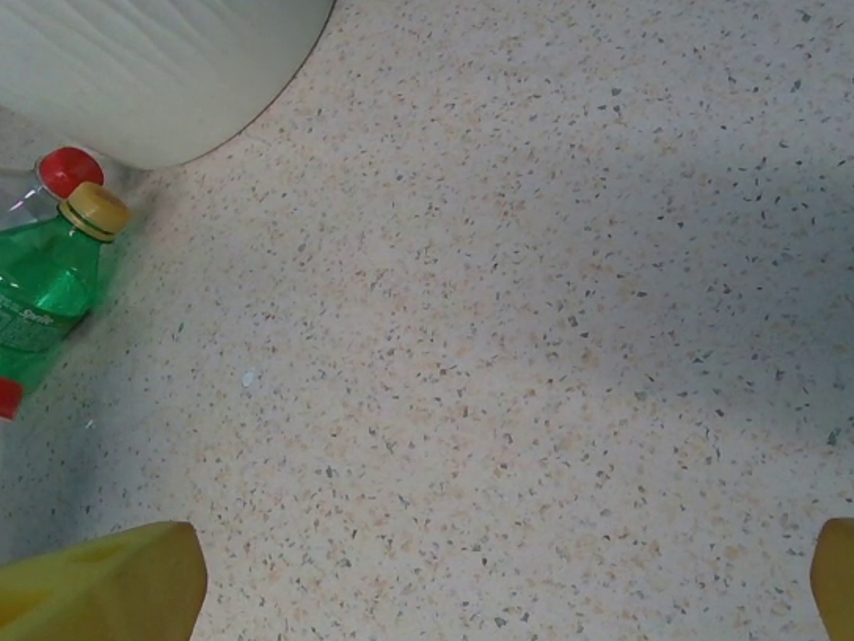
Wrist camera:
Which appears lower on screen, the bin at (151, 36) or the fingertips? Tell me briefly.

The fingertips are lower in the image.

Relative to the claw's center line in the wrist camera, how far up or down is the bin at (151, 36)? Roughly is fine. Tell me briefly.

A correction of 7cm up.

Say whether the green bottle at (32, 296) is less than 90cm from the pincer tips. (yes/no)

yes

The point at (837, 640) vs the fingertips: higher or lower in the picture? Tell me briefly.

The point at (837, 640) is lower in the picture.

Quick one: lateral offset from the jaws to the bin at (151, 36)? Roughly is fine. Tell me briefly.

Looks like 17cm to the left.

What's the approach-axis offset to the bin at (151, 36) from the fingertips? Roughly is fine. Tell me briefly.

About 26cm, forward only.

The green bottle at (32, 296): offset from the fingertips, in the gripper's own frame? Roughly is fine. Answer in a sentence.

You'd move 26cm to the left, 6cm down and 24cm forward.

